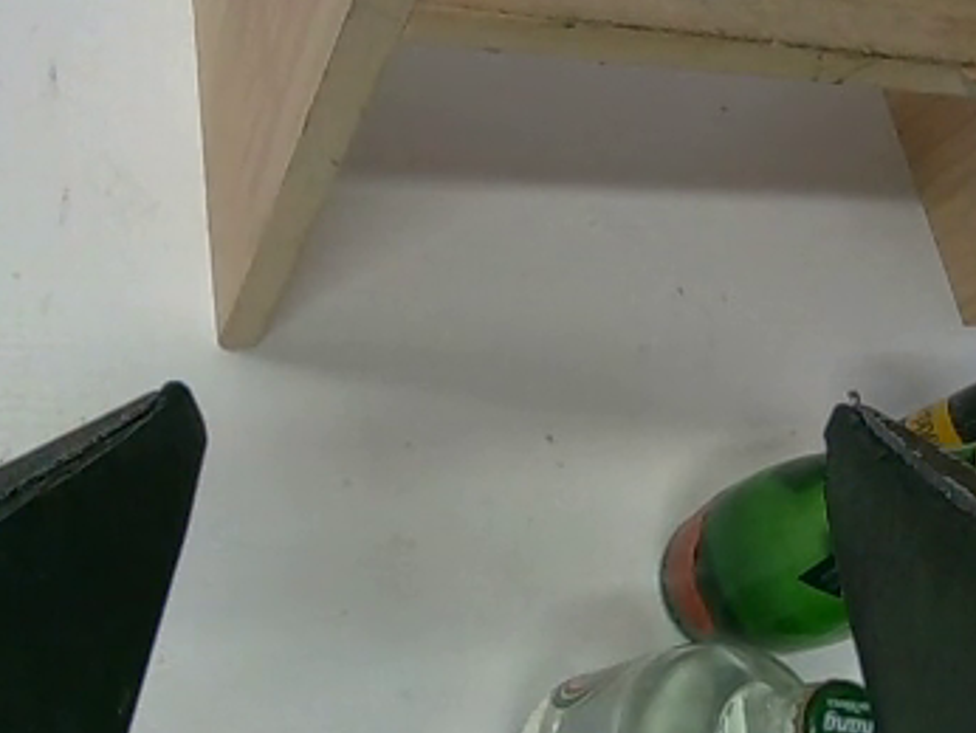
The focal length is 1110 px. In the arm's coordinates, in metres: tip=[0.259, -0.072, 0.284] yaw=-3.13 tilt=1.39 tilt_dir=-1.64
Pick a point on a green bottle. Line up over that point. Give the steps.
Green bottle: pixel (746, 568)
Spot straight below the gripper: (213, 696)
Gap right in the picture ≈ 0.172 m
Gap up in the picture ≈ 0.048 m
Picture right, in the arm's axes = (cos(yaw), sin(yaw)) = (cos(-3.13), sin(-3.13)) = (-1.000, -0.012)
Picture up, in the arm's axes = (-sin(yaw), cos(yaw)) = (0.012, -1.000)
Move = gap right * picture right + gap up * picture up = 0.172 * (-1.000, -0.012) + 0.048 * (0.012, -1.000) = (-0.171, -0.050) m
Target = tip + move = (0.259, -0.072) + (-0.171, -0.050) = (0.088, -0.122) m
Length of the move = sqrt((-0.171)^2 + (-0.050)^2) = 0.178 m
Lined up before the move (within 0.02 m)? 0.178 >= 0.02, so no
